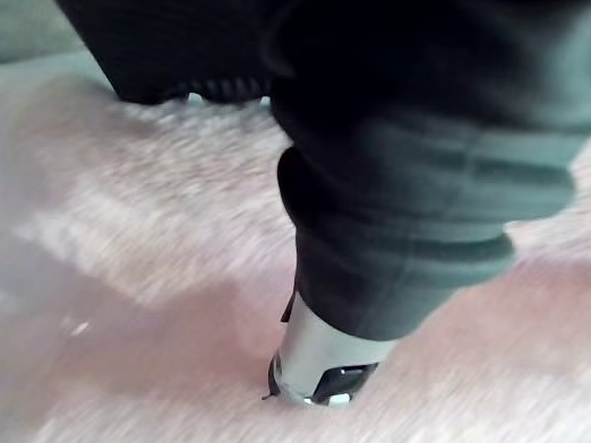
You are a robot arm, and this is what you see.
Compute the depth of point (223, 435) in camera coordinates. I need it in centimetres. Roughly is fine.
11 centimeters
How far is point (172, 413) away from point (459, 198)? I need it in centimetres. Roughly is fine.
12 centimeters
Please report the distance between the lens and point (275, 112). I need it in centimetres. Roughly is fine.
7 centimeters
how far between point (397, 333) and point (368, 132)
I need it in centimetres. Roughly is fine.
5 centimeters
